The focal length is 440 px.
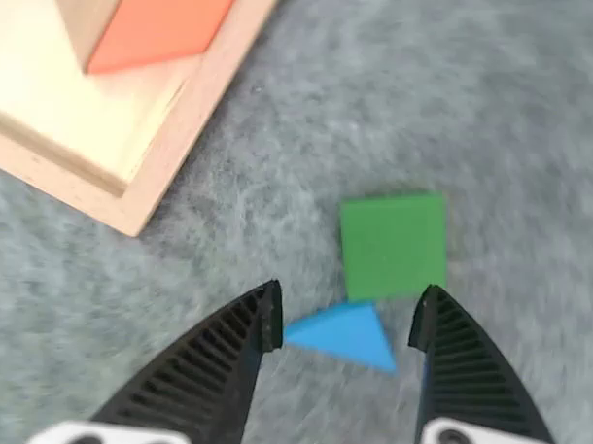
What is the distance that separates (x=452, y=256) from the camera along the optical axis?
16.7 cm

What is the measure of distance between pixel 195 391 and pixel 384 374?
0.367 ft

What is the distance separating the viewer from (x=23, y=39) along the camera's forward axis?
131 millimetres

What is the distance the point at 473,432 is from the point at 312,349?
0.336ft

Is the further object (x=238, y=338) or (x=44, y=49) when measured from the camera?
(x=44, y=49)

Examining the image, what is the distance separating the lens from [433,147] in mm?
155

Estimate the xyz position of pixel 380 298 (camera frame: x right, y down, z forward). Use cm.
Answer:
(3.3, 3.0, 16.9)

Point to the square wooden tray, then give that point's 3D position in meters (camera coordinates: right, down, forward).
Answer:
[138, 190], at (-0.050, -0.010, 0.141)

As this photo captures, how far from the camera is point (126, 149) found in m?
0.143

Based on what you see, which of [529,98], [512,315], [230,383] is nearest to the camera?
[230,383]

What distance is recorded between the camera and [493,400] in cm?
8.4

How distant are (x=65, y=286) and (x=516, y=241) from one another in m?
0.166

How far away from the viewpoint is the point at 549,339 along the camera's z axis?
18.2 cm

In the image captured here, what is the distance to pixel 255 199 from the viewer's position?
0.154 m

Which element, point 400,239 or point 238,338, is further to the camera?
point 400,239

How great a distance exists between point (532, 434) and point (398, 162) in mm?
98

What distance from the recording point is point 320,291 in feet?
0.543

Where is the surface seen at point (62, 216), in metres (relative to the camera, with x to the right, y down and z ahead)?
(-0.077, -0.002, 0.149)
